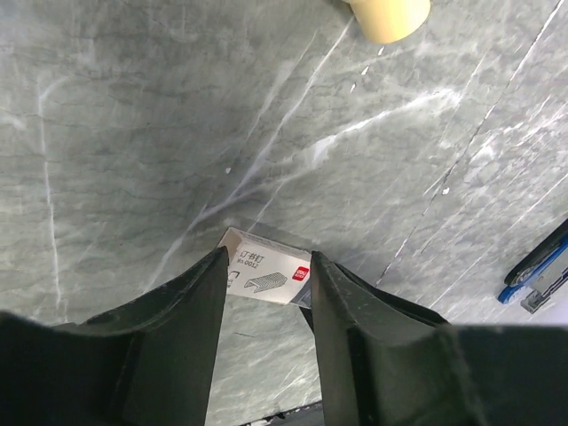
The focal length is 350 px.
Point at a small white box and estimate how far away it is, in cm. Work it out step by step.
Pixel: (269, 271)
Edges: (251, 297), (270, 240)
Apparent span = √((270 − 251)² + (297 − 240)²) = 60 px
True span ≈ 3.3 cm
Distance from the camera = focal length × true span ÷ apparent span = 350 × 3.3 ÷ 60 = 19.2 cm
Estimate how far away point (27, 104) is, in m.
0.105
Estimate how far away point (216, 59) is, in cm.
12.3
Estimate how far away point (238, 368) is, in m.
0.252
